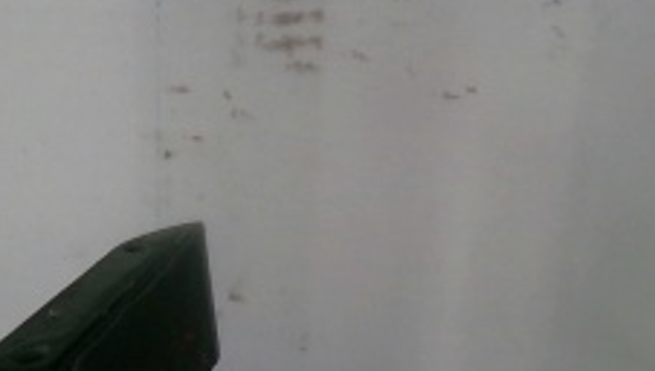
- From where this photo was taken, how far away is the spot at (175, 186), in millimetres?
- That's 319 millimetres.
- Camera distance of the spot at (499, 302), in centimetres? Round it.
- Estimated at 30 centimetres.
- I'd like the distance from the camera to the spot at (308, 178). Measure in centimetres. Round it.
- About 30 centimetres.
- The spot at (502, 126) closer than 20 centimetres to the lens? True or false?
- False
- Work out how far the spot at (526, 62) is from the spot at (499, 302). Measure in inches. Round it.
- Just about 5 inches.
